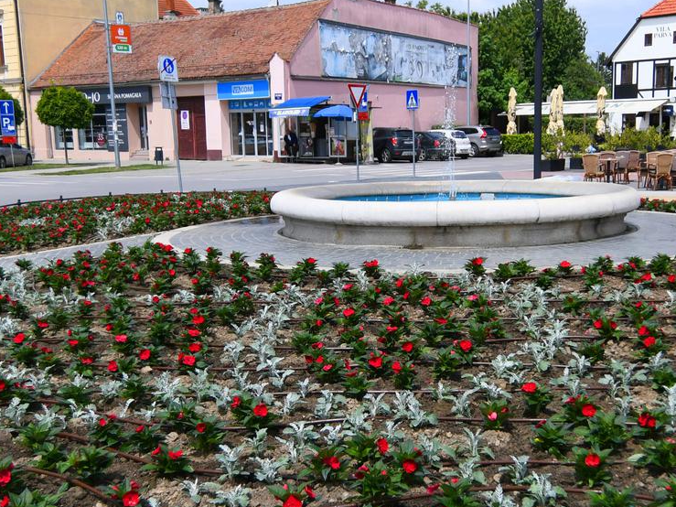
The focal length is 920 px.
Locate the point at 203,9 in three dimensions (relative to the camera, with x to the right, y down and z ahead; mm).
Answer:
(-8540, -15648, 60802)

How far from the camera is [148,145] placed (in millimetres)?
49592

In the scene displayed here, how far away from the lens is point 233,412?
4929 millimetres

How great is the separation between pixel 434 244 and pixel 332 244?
1307 mm

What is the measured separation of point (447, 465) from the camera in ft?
14.2

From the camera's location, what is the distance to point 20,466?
14.9ft

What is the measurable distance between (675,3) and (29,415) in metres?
71.0

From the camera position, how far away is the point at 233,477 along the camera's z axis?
170 inches

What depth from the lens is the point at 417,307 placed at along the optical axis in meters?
7.14

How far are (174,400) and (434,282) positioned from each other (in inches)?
118

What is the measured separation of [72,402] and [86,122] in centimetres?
3948

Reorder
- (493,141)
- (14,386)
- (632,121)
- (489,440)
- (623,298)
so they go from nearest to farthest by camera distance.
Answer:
1. (489,440)
2. (14,386)
3. (623,298)
4. (493,141)
5. (632,121)

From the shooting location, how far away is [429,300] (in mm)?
6662

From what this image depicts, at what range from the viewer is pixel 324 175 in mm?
32836

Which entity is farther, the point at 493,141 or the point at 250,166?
the point at 493,141

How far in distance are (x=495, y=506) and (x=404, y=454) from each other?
52cm

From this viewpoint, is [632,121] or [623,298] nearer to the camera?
[623,298]

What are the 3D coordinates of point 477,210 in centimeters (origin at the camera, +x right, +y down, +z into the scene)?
(144, -44, 933)

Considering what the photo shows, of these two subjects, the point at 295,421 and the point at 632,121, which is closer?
the point at 295,421

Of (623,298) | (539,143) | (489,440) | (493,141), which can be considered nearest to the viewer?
(489,440)

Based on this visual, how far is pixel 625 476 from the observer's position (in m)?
4.12

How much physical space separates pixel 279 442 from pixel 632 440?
179 cm

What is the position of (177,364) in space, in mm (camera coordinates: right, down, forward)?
(-1022, 721, 5976)
